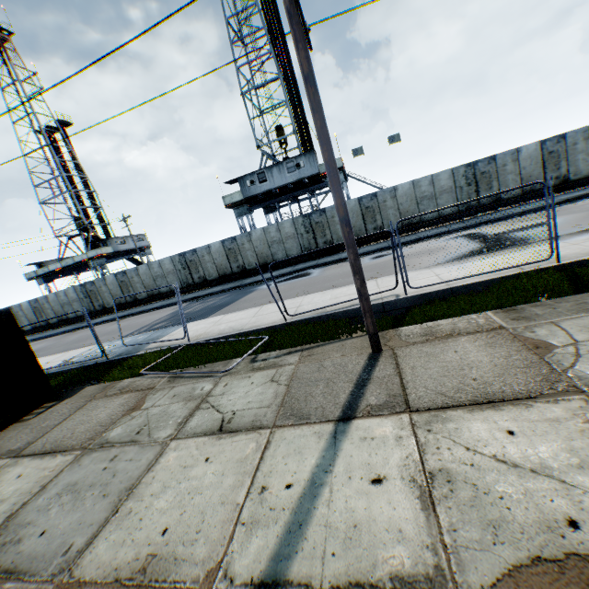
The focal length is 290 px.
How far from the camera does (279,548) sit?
2836 millimetres

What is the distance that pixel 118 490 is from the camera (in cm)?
428

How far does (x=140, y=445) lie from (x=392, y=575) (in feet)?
14.9

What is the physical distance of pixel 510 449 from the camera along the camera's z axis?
10.2 feet

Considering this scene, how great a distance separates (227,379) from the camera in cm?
673

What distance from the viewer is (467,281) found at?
27.2 feet

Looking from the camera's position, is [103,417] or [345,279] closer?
[103,417]

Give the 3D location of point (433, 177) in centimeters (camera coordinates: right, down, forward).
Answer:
(912, -773, 1939)

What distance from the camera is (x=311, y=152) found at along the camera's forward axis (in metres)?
23.7

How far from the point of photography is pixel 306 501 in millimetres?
3227

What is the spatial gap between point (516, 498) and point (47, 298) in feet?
122

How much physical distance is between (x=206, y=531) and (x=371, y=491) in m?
1.85

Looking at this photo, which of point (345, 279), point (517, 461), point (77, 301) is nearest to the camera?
point (517, 461)

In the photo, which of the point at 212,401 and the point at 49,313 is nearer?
the point at 212,401

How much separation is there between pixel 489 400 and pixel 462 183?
19465mm

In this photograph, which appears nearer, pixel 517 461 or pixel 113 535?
pixel 517 461

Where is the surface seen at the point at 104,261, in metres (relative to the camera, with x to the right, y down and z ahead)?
(-24.44, -4.20, 37.88)

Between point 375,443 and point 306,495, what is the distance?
1.05 m

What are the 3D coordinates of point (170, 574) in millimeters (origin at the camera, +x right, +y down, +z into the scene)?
(-1217, 2754, 2895)

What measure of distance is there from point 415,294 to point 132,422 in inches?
306

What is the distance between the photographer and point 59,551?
354cm

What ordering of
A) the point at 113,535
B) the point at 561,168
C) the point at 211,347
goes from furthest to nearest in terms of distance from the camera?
the point at 561,168
the point at 211,347
the point at 113,535

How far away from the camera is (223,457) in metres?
4.28
